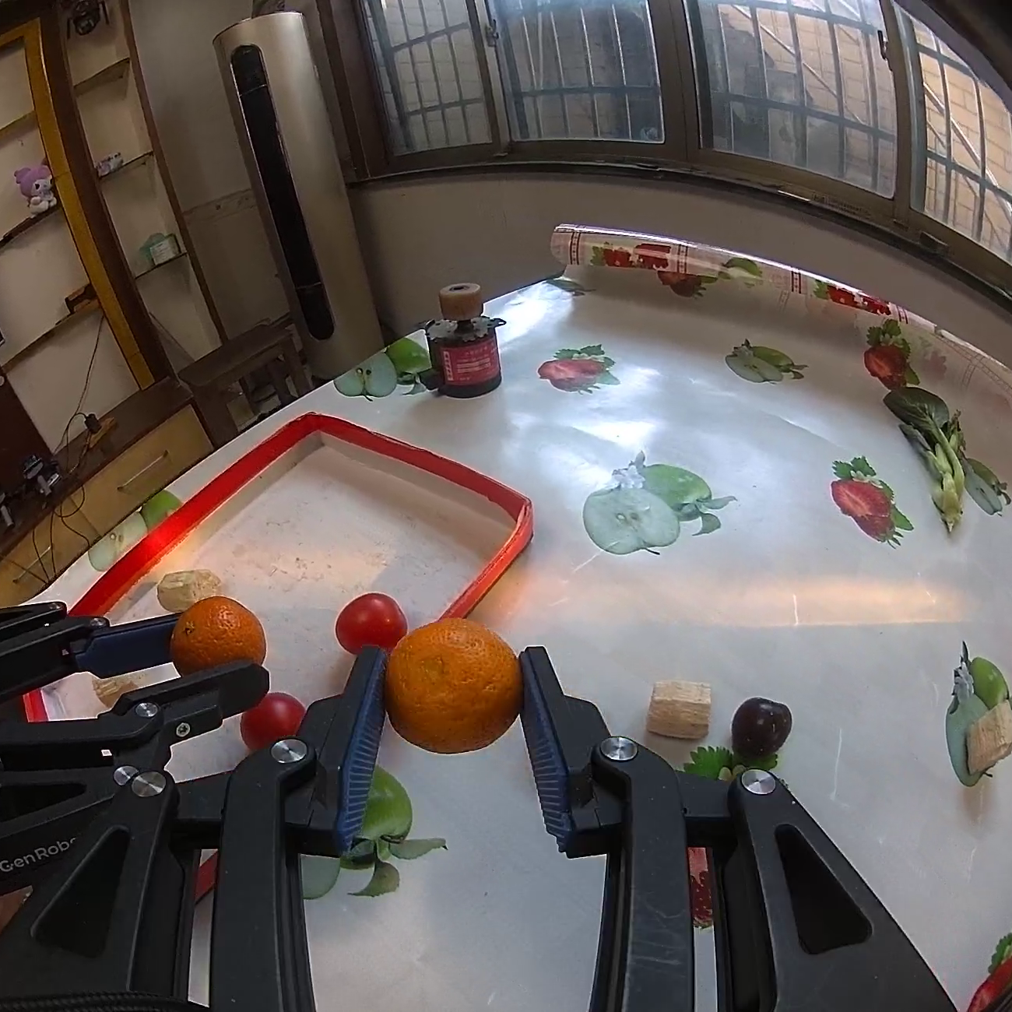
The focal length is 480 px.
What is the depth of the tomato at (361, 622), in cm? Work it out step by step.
Actual size: about 3.3 cm
Endpoints: (336, 626), (404, 617)
Apparent size = sqrt((404 - 336)^2 + (626 - 617)^2) = 69 px
Distance from the camera = focal length * actual size / apparent size = 480 * 3.3 / 69 = 23.0 cm
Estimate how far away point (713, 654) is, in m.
0.204
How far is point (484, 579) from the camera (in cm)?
22.7
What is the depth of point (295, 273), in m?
1.640
